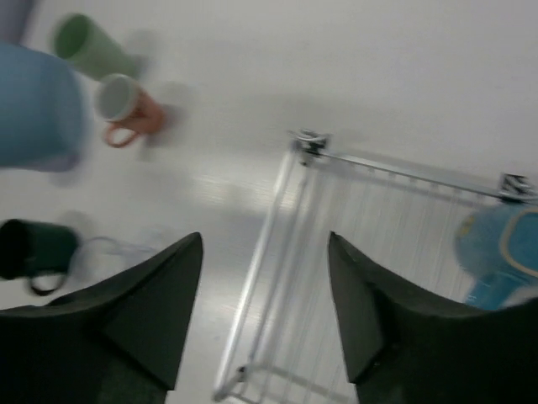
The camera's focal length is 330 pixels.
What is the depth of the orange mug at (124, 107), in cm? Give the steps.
Real size ≈ 9.4 cm
Endpoints: (110, 74), (138, 136)
Size in pixels = √((138 − 110)² + (136 − 74)²) = 68 px
Depth = focal length × real size / size in pixels = 330 × 9.4 / 68 = 45.6 cm
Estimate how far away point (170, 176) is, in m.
0.514
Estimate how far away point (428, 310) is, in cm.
6.5
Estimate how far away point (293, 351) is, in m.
0.422
